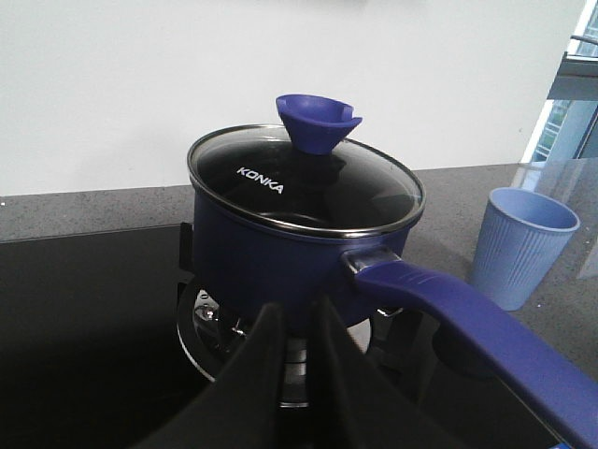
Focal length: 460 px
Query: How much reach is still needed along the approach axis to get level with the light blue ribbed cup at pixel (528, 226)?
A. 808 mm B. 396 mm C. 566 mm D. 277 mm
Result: D
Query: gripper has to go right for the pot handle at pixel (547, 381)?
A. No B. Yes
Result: B
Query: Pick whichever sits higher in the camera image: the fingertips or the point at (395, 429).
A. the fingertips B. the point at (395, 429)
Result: A
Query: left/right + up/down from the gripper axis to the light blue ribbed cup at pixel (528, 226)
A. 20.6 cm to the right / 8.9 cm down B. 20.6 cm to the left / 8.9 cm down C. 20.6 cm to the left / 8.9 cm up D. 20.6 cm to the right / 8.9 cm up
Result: A
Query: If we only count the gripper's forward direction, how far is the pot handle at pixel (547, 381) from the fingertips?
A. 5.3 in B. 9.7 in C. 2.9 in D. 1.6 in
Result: D
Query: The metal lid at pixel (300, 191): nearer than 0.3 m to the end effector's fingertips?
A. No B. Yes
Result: B
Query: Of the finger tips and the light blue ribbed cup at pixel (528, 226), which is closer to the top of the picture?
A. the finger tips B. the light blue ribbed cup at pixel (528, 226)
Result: B
